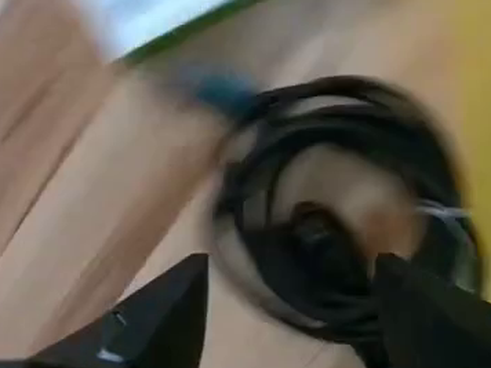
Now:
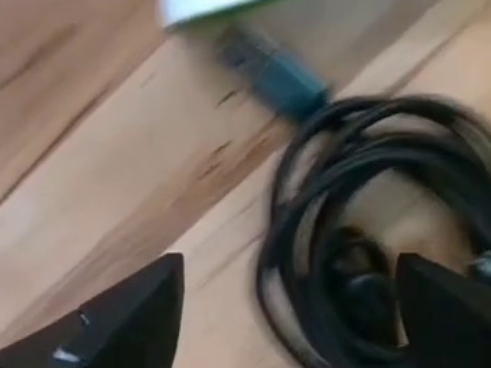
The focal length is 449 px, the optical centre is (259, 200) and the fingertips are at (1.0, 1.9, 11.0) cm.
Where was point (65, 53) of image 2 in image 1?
[47, 103]
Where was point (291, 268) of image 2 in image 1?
[244, 221]
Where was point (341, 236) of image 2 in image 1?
[297, 210]
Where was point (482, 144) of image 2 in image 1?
[398, 105]
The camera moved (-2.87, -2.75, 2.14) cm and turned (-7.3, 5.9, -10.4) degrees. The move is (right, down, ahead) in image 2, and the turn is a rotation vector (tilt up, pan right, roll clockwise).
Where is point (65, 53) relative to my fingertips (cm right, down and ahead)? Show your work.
Match in image 1: (47, 103)
Lens distortion: small
Without the rotation = (47, 103) rotated by (7.3, -5.9, 10.4) degrees = (6, -12)
Disparity in y = -12 - 53 = -65 px
Pixels from centre = -12 - 200 = -212 px
Depth = (focal length * move down - pixels from centre * move ahead) / disparity = (449 * (-2.75) - (-212) * 2.14) / (-65) = (-1234.75 - (-453.68)) / (-65) = -781.07 / (-65) = 12.0 cm
Right of the camera = (x - centre x) * depth / focal length = (65 - 259) * 12.0 / 449 = -5.2 cm
Down from the camera = (y - centre y) * depth / focal length = (53 - 200) * 12.0 / 449 = -3.9 cm
Offset = (right, down, depth) - fingertips = (-5.2, -3.9, 12.0) - (1.0, 1.9, 11.0) = (-6.2, -5.8, 1.0) cm
Between the fingers? no
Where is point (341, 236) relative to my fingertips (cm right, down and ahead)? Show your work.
Match in image 1: (297, 210)
Lens distortion: small
Without the rotation = (297, 210) rotated by (7.3, -5.9, 10.4) degrees = (254, 155)
Disparity in x = 254 - 341 = -87 px
Pixels from centre = 254 - 259 = -5 px
Depth = (focal length * move right - pixels from centre * move ahead) / disparity = (449 * (-2.87) - (-5) * 2.14) / (-87) = (-1288.63 - (-10.7)) / (-87) = -1277.93 / (-87) = 14.7 cm
Right of the camera = (x - centre x) * depth / focal length = (341 - 259) * 14.7 / 449 = 2.7 cm
Down from the camera = (y - centre y) * depth / focal length = (236 - 200) * 14.7 / 449 = 1.2 cm
Offset = (right, down, depth) - fingertips = (2.7, 1.2, 14.7) - (1.0, 1.9, 11.0) = (1.7, -0.7, 3.7) cm
Between the fingers? no
